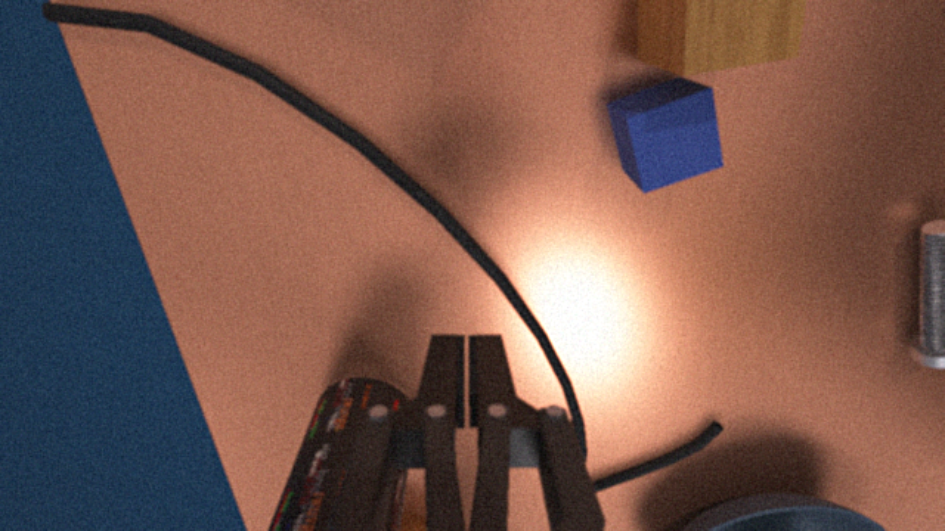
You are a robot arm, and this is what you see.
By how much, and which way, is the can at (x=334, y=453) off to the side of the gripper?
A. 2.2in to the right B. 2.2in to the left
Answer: B
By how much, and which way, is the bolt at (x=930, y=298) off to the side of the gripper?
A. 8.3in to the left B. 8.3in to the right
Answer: B
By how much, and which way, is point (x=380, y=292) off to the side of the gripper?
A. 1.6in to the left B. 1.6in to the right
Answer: A
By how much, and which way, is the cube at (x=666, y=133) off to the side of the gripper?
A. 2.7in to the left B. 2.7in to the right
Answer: B
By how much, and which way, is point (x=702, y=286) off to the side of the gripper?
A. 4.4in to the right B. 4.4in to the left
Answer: A
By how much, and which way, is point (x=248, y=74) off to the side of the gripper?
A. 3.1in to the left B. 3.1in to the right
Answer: A
